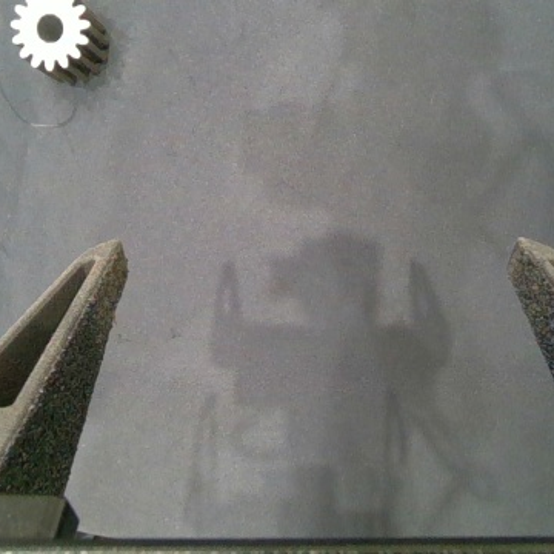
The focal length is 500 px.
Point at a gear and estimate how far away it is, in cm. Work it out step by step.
Pixel: (60, 37)
Edges: (14, 42), (108, 42)
Apparent size = 108 - 14 = 94 px
True size ≈ 4.7 cm
Distance = focal length * true size / apparent size = 500 * 4.7 / 94 = 25.0 cm
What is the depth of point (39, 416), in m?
0.079
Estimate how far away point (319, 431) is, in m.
0.284
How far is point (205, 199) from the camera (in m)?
0.280
